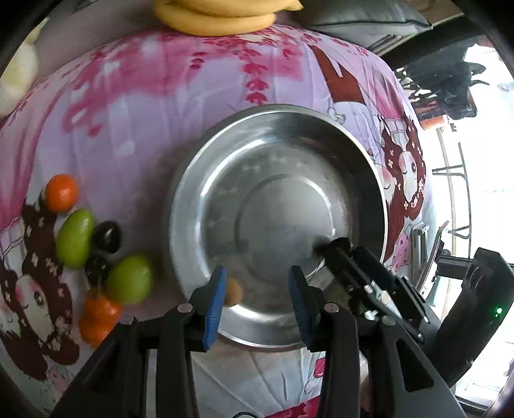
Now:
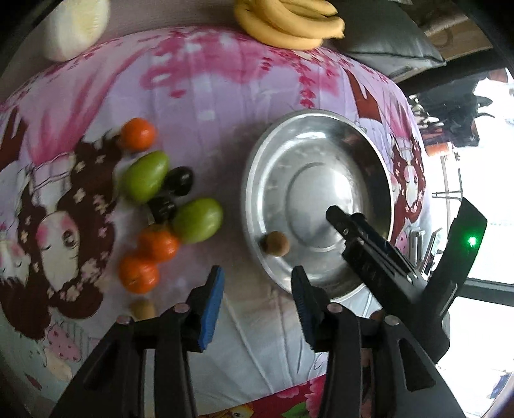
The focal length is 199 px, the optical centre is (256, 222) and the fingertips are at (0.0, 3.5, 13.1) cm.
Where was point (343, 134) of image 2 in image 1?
[308, 131]
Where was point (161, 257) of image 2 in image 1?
[105, 319]
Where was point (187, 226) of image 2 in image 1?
[119, 290]
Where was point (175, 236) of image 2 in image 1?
[111, 300]
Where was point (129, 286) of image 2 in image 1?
[91, 344]
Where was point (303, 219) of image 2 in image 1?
[264, 253]
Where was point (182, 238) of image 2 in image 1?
[118, 300]
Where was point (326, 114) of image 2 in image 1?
[279, 109]
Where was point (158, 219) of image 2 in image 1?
[94, 283]
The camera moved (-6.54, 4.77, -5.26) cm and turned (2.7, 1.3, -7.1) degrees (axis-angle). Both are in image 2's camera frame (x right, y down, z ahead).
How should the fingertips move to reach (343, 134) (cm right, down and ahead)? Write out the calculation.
In image 1: (308, 131)
Lens distortion: too large to triangulate
Depth by eye ≈ 24.9 cm
Right of the camera ≈ 12.5 cm
Down from the camera ≈ -12.7 cm
Offset = (right, down, depth) - fingertips = (12.5, -12.7, 24.9) - (0.0, 3.5, 13.1) = (12.5, -16.2, 11.8) cm
Between the fingers? no
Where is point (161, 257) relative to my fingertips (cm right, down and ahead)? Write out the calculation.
In image 1: (105, 319)
Lens distortion: too large to triangulate
Depth by eye ≈ 17.9 cm
Right of the camera ≈ -9.5 cm
Down from the camera ≈ 3.4 cm
Offset = (right, down, depth) - fingertips = (-9.5, 3.4, 17.9) - (0.0, 3.5, 13.1) = (-9.5, -0.1, 4.8) cm
Between the fingers? no
